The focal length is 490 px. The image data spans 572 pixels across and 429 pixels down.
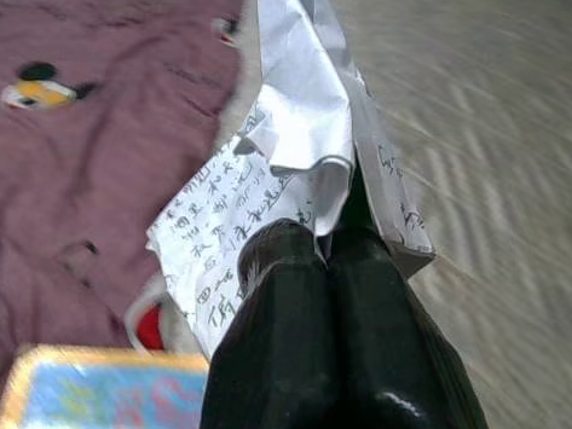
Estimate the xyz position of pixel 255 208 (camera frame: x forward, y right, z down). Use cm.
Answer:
(13.9, -0.9, -0.2)

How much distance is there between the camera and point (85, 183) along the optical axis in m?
0.565

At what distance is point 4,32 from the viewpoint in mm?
807

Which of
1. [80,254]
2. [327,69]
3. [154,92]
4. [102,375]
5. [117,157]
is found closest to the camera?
[327,69]

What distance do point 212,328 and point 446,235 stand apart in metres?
0.506

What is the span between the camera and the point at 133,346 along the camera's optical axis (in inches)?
17.21

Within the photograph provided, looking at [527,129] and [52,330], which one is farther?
[527,129]

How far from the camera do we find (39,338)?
412 millimetres

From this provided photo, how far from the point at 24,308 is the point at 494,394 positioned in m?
0.429

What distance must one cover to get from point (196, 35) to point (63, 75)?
9.24 inches

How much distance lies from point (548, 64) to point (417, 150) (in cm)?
44.0

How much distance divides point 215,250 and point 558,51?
42.56 inches

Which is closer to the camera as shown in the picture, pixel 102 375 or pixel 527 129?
pixel 102 375

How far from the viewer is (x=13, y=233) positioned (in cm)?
49.8

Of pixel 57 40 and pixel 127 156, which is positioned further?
pixel 57 40

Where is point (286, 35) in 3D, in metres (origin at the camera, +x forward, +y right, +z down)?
(0.108, 0.000, -0.039)

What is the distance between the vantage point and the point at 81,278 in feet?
1.543

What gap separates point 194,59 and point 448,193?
454mm

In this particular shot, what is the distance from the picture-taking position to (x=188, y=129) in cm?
66.1

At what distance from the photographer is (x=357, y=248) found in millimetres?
79

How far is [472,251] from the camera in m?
0.580

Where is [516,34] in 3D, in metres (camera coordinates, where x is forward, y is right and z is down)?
(1.035, 0.483, -0.377)

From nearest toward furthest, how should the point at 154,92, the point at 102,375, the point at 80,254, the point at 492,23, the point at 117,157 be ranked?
the point at 102,375 → the point at 80,254 → the point at 117,157 → the point at 154,92 → the point at 492,23
